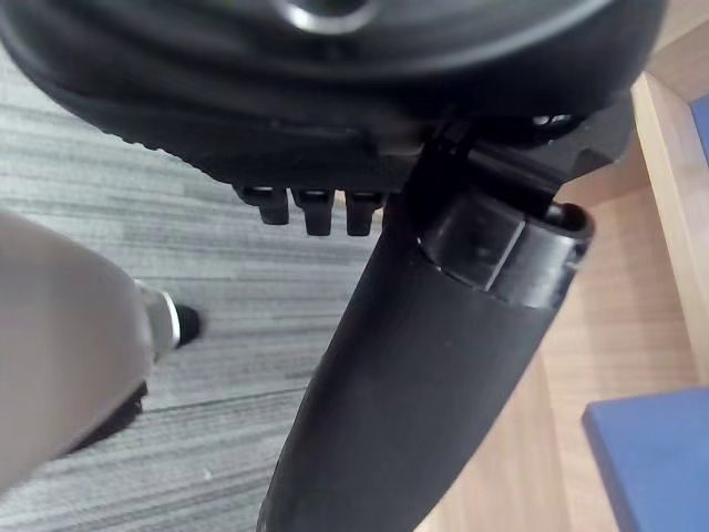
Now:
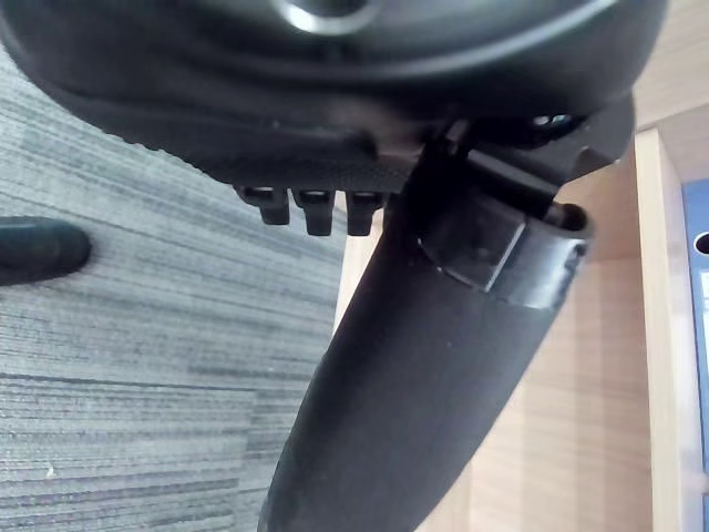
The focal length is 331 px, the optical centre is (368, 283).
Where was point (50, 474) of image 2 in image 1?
[208, 477]
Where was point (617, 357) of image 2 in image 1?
[678, 282]
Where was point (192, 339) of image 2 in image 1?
[282, 353]
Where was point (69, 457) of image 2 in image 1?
[217, 461]
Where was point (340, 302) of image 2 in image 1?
hidden
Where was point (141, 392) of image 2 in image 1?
[256, 402]
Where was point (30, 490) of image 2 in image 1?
[197, 491]
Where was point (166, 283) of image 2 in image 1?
[252, 313]
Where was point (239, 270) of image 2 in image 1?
[303, 288]
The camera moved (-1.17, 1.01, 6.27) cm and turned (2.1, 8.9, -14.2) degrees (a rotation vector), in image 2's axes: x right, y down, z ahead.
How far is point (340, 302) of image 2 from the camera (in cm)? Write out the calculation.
Match in image 1: hidden, so can't triangulate
Depth by eye ≈ 62.8 cm
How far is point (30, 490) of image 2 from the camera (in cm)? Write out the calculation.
Match in image 1: (197, 491)
Lens distortion: too large to triangulate
Depth by eye ≈ 34.9 cm
